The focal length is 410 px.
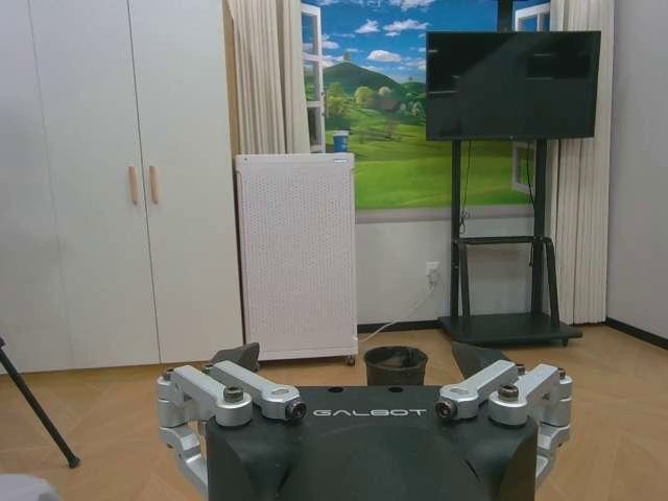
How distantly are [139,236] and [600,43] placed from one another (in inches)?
106.80

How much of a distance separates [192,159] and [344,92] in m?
1.000

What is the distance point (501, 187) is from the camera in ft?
8.312

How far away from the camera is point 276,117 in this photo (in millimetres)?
2205

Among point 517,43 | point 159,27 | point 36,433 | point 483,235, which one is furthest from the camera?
point 483,235

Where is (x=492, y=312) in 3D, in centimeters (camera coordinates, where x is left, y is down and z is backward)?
(-100.3, 36.3, -264.7)

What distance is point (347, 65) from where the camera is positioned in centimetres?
234.3

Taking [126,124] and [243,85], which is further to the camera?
[243,85]

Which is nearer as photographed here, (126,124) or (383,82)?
(126,124)

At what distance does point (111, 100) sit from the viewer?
1.782 meters

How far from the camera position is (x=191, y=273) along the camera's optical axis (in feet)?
6.311

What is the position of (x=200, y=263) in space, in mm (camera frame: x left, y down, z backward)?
(634, 34, -1922)

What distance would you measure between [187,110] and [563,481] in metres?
1.973

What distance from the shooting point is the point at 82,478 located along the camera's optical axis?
1.260 meters

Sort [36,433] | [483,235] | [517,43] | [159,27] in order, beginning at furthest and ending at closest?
[483,235]
[517,43]
[159,27]
[36,433]

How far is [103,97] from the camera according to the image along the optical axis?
1.778 meters

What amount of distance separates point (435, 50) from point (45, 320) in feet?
7.639

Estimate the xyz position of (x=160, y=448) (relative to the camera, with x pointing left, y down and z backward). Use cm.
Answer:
(58.5, 63.7, -135.4)

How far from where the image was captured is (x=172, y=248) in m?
1.898

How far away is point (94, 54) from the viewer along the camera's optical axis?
1.752 meters

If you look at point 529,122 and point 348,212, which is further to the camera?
point 529,122

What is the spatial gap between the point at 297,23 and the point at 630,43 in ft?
6.107

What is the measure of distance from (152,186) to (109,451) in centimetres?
108.4
